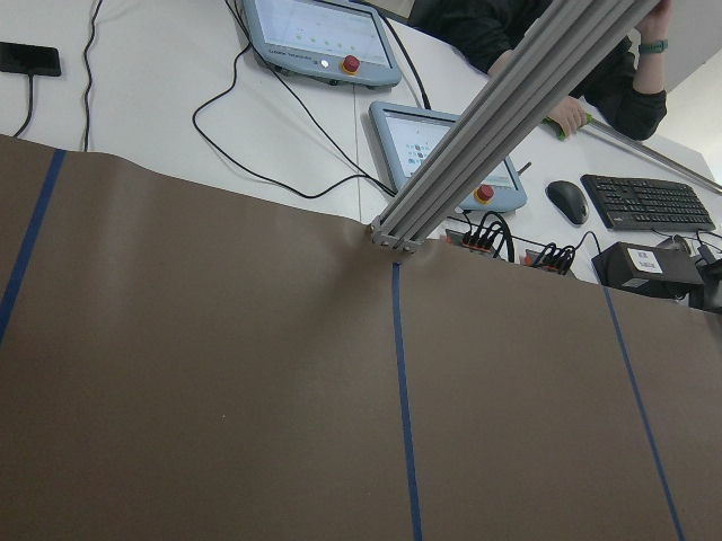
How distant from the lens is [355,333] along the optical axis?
607 millimetres

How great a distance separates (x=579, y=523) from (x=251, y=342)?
43.9 centimetres

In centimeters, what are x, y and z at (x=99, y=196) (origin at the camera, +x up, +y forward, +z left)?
(8.0, 54.7, 27.3)

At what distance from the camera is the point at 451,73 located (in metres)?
1.186

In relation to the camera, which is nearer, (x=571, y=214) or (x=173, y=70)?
(x=173, y=70)

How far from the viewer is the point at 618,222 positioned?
45.50 inches

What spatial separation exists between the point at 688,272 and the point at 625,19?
834 mm

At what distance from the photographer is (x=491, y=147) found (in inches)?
21.19

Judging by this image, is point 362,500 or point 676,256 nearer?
point 362,500

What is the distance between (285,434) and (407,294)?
24.3 cm

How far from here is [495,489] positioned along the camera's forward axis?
0.586 m

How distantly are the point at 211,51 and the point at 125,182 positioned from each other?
42.3 centimetres

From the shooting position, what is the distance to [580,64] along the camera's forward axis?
0.460 meters

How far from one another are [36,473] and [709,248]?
1.441 meters

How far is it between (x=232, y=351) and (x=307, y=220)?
201mm

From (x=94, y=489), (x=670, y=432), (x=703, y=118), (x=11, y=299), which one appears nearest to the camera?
(x=94, y=489)

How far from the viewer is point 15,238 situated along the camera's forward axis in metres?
0.491

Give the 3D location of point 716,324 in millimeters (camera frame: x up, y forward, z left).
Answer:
(-95, 965, -659)

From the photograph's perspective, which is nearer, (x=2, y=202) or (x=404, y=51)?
(x=2, y=202)

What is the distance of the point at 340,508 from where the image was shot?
0.501m

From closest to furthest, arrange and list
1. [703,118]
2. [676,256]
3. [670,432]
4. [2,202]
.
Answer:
[2,202] → [670,432] → [676,256] → [703,118]

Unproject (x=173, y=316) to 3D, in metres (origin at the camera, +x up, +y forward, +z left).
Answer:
(-0.043, 0.521, 0.187)

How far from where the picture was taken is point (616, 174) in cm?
129.3
